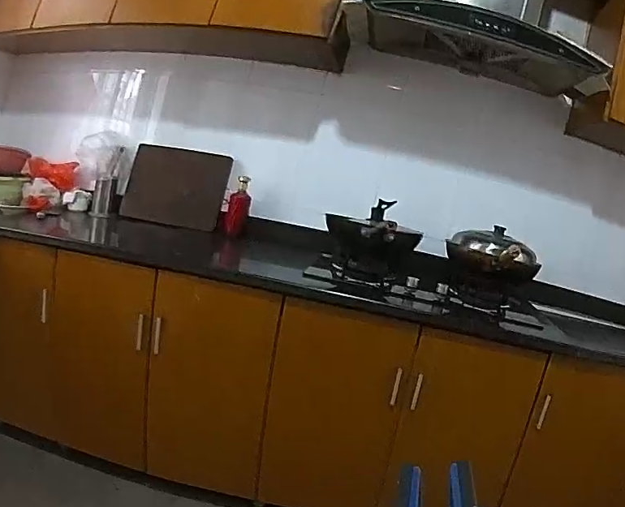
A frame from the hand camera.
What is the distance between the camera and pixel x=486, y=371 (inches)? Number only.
50.7
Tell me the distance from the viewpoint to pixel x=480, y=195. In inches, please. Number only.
70.6
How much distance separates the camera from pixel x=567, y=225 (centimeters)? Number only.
175.2
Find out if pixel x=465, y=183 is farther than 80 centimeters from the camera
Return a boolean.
True
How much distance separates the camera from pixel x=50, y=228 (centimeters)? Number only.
153.9
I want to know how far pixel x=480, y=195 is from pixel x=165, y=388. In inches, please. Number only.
50.4
